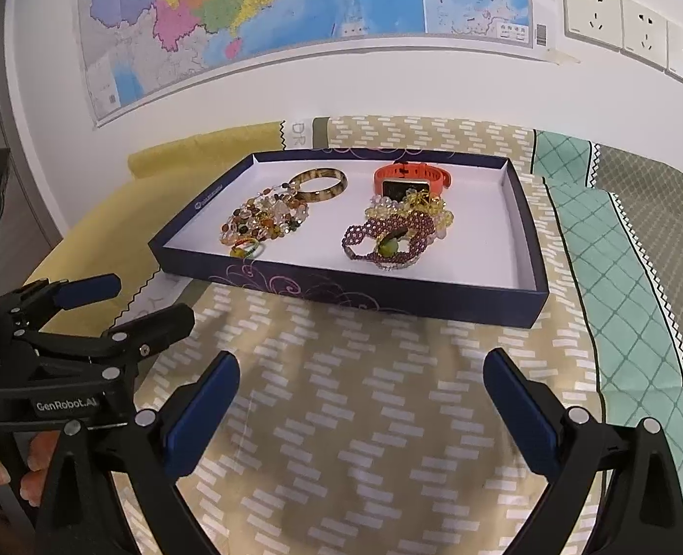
**What's the depth of the point at (447, 329) in this frame in centimeters?**
16.6 cm

**What's the depth of the point at (167, 319) in this frame in centimeters?**
12.8 cm

**What's the depth of the point at (221, 81) in this frame in centimeters?**
38.7 cm

**What's the depth of the point at (162, 59) in this frame in centimeters?**
37.2 cm

**What's the depth of the point at (206, 86) in this frame in centimeters?**
39.8 cm

